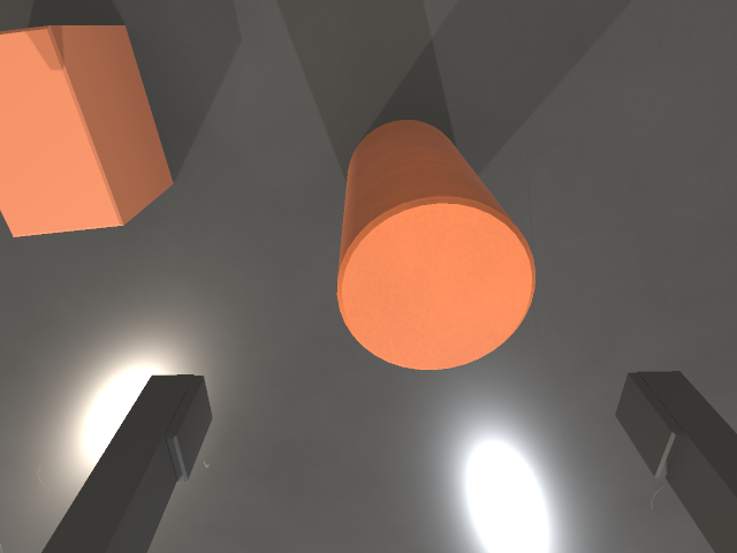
Along the viewing axis, the block at (75,130) lies beyond the cylinder at (427,252) by 2.9 cm.
Of the surface at (598,72) and the surface at (677,287), the camera is farther from the surface at (677,287).
The estimated depth of the surface at (213,175) from the camera is 16.8 cm.
The distance separating the block at (75,130) and the cylinder at (427,252) is roughly 9.6 cm.
When the surface at (438,373) and the surface at (623,130) are compared by camera distance, the farther is the surface at (438,373).
Looking through the camera, the surface at (334,158) is about 16.6 cm away.
